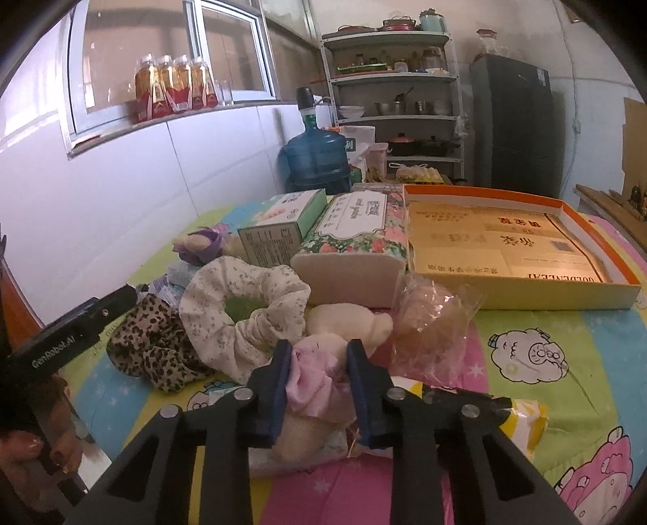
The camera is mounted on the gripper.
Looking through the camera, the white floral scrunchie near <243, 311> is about 18.3 cm away.
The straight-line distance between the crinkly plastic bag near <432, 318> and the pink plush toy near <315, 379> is 7.8 cm.
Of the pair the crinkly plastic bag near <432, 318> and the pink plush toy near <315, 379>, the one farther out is the crinkly plastic bag.
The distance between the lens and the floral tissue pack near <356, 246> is 17.2 cm.
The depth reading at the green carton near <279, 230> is 21.4 cm.
